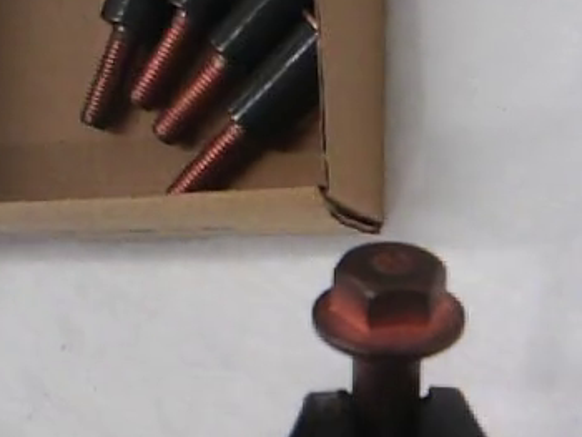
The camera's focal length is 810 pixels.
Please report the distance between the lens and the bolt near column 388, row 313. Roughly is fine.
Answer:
Approx. 94 mm.
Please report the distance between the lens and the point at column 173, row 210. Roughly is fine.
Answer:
Approx. 203 mm.
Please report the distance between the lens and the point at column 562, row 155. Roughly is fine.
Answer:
Approx. 216 mm.
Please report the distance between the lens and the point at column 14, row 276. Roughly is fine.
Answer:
Approx. 272 mm.
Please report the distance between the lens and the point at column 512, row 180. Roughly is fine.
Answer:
Approx. 220 mm.
